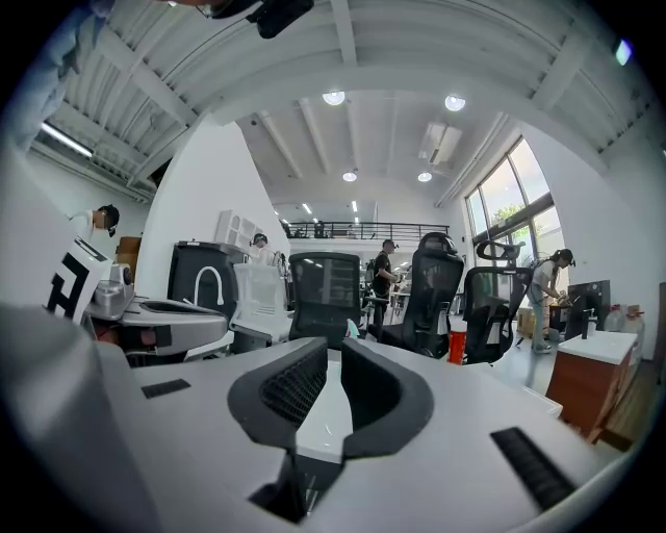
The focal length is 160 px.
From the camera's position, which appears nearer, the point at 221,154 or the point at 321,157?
the point at 221,154

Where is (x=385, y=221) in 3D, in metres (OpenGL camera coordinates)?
(1.950, 1.597, -5.739)

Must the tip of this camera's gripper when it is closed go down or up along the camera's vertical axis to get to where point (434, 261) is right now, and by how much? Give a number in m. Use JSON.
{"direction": "up", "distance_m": 0.061}

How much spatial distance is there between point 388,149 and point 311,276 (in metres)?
5.62

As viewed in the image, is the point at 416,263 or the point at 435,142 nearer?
the point at 416,263

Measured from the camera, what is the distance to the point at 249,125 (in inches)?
152.51

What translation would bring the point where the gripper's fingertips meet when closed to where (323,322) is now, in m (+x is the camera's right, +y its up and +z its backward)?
(-0.066, -0.333, -0.887)

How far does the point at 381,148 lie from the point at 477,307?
5691mm

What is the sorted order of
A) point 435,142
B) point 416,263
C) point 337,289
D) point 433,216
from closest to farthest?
point 416,263 < point 337,289 < point 435,142 < point 433,216

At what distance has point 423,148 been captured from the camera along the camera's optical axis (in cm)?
365.1

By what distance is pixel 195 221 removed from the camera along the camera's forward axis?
1.86 meters

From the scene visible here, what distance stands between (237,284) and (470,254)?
20.021 feet

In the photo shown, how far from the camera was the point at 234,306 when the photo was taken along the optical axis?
116.8 centimetres

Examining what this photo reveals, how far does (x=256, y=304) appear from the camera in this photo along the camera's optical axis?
1115mm

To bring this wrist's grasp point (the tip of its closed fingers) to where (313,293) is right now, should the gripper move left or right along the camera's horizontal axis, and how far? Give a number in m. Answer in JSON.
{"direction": "left", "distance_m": 0.128}

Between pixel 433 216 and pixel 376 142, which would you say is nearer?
pixel 376 142

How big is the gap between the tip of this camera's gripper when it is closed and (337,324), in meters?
0.92

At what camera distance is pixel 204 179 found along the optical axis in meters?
1.89

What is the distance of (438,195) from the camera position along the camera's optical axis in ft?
16.99

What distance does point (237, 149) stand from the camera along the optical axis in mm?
2460

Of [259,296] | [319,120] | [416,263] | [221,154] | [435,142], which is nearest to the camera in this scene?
[416,263]

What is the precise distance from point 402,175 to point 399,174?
0.436ft

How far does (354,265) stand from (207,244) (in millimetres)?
1118

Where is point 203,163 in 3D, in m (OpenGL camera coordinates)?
(-2.039, 1.548, -1.794)

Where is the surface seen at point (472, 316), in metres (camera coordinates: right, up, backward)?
(0.927, -0.360, -0.824)

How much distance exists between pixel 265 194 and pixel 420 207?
17.591 ft

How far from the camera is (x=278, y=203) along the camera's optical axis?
21.664 feet
